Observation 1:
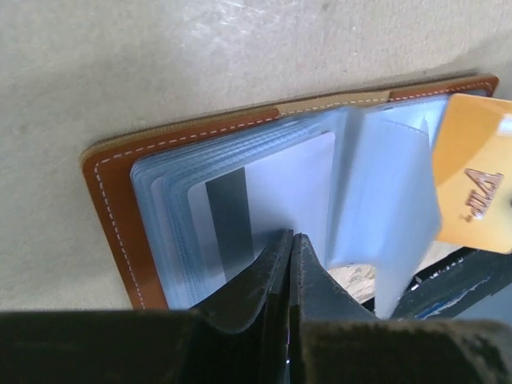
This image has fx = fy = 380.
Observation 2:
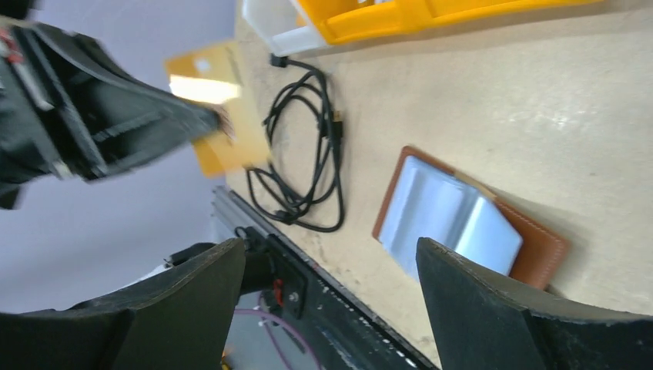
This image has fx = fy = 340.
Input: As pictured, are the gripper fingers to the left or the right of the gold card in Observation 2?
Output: Right.
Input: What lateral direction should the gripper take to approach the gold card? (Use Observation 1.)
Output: Right.
